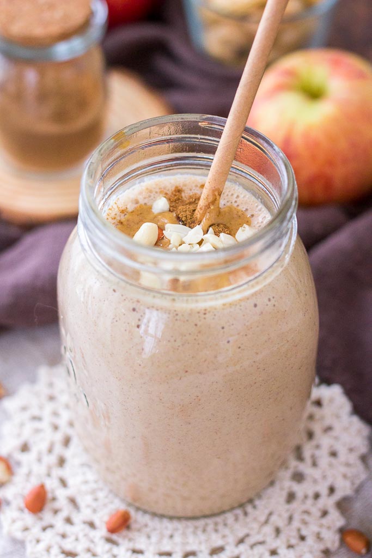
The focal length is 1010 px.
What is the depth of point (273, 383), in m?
0.35
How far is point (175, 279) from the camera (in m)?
0.32
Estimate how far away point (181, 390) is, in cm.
33.5
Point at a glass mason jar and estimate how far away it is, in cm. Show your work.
Position in the image: (186, 329)
Edge pixels: (181, 117), (191, 516)
Apparent size = sqrt((191 - 181)**2 + (516 - 117)**2) = 399 px
Physical size ~ 13.6 cm
Distance from the camera = focal length * physical size / apparent size = 1010 * 13.6 / 399 = 34.4 cm
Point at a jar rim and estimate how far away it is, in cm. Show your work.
Position in the image: (181, 258)
Edge pixels: (79, 199), (297, 195)
Apparent size = sqrt((297 - 79)**2 + (199 - 195)**2) = 218 px
Physical size ~ 7.0 cm
Distance from the camera = focal length * physical size / apparent size = 1010 * 7.0 / 218 = 32.4 cm
